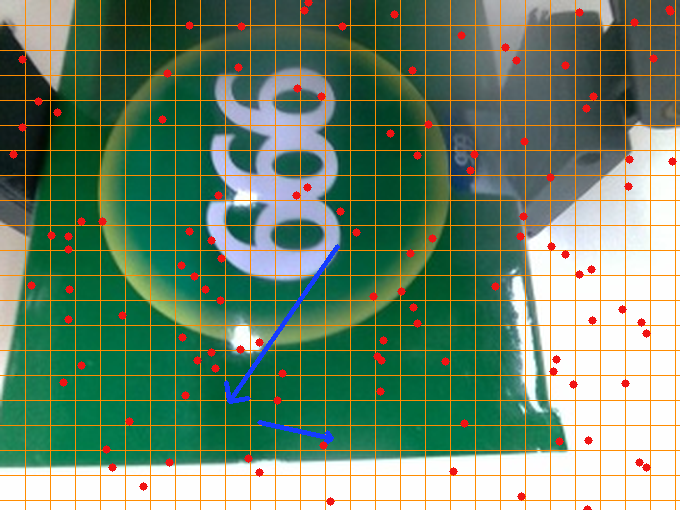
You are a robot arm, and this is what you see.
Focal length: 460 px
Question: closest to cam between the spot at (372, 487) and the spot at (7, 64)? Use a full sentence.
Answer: Comparing how far the spot at (372, 487) and the spot at (7, 64) are from the camera, the nearer is the spot at (7, 64).

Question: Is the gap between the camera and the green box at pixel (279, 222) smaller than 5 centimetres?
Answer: No

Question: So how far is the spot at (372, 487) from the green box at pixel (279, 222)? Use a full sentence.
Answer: The spot at (372, 487) and the green box at pixel (279, 222) sit about 8.8 centimetres from each other.

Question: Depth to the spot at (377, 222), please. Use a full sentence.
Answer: The spot at (377, 222) has a depth from the camera of 7.0 centimetres.

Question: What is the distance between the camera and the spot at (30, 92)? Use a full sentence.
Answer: The range from the camera to the spot at (30, 92) is 7.5 centimetres.

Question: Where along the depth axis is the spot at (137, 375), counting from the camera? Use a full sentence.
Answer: Measured from the camera, the spot at (137, 375) is 6.3 centimetres away.

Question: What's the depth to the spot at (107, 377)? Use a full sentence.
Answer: The spot at (107, 377) sits 6.2 centimetres from the camera.

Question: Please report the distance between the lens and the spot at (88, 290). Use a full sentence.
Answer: The spot at (88, 290) has a depth from the camera of 6.6 centimetres.

